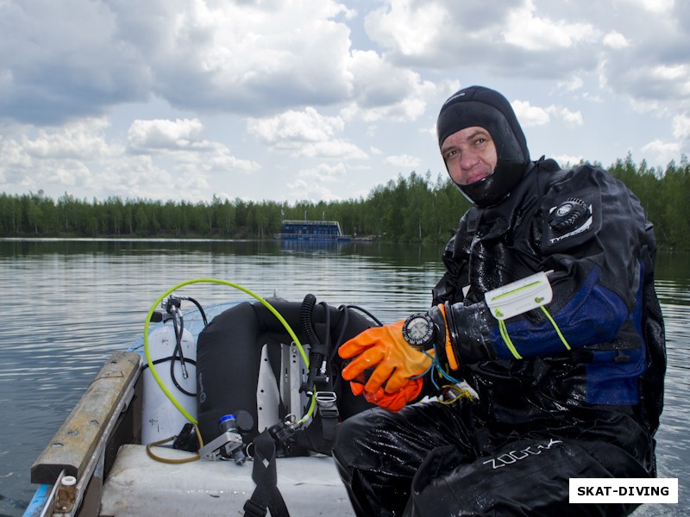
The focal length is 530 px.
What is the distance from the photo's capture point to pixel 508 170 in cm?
259

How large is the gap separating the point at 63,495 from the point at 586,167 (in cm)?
276

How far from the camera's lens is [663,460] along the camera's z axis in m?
4.84

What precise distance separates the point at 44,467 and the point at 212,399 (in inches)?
51.3

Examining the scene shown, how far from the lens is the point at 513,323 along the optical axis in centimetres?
190

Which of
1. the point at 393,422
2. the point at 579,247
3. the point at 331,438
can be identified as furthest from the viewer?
the point at 331,438

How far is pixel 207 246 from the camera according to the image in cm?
6384

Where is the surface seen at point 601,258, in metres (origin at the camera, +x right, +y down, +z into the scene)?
(0.90, 0.00, 1.87)

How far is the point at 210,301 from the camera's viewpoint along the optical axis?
14219 mm

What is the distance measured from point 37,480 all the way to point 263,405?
2.04m

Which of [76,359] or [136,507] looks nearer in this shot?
[136,507]

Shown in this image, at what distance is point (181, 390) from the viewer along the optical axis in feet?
13.8

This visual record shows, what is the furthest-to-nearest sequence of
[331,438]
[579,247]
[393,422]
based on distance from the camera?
[331,438] → [393,422] → [579,247]

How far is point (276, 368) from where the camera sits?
15.1 ft

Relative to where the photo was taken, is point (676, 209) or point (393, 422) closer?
point (393, 422)

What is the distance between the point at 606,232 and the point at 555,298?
333 mm

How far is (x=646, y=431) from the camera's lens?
2.07 meters

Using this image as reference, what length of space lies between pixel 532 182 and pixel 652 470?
4.37ft

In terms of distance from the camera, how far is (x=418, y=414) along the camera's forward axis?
259 centimetres

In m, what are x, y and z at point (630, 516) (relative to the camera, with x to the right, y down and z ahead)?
(1.95, 1.76, 3.62)

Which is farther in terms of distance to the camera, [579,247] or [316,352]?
[316,352]

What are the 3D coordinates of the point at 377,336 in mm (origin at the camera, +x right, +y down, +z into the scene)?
(128, 308, 2100)

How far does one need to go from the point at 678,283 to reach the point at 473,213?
21.5 m
